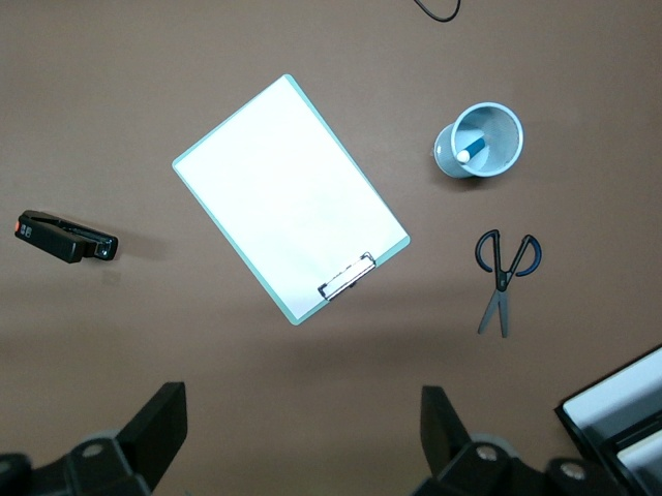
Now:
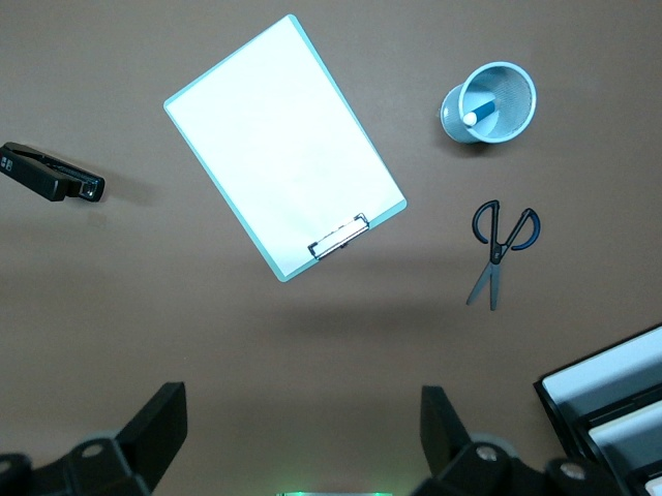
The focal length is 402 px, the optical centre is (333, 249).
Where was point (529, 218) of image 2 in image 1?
[529, 244]
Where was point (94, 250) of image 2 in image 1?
[109, 307]
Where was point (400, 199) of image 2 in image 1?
[404, 236]
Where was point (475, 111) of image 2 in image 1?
[467, 148]
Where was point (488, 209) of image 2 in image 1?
[489, 238]
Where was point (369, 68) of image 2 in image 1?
[363, 116]
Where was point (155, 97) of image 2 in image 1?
[164, 158]
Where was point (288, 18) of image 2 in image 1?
[284, 77]
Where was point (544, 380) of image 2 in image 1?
[565, 405]
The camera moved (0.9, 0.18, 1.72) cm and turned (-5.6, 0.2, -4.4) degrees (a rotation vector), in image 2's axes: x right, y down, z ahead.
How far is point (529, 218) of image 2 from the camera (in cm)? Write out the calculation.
Same point in image 1: (529, 244)
Lens distortion: small
Without the rotation = (529, 244) rotated by (5.6, -0.2, 4.4) degrees = (529, 220)
Disparity in y = 220 − 218 = 2 px, too small to triangulate
Estimated depth ≈ 57.6 cm
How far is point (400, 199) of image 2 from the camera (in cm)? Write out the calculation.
Same point in image 1: (404, 236)
Lens distortion: small
Without the rotation = (404, 236) rotated by (5.6, -0.2, 4.4) degrees = (405, 202)
Disparity in x = 405 − 400 = 5 px, too small to triangulate
Estimated depth ≈ 57.6 cm
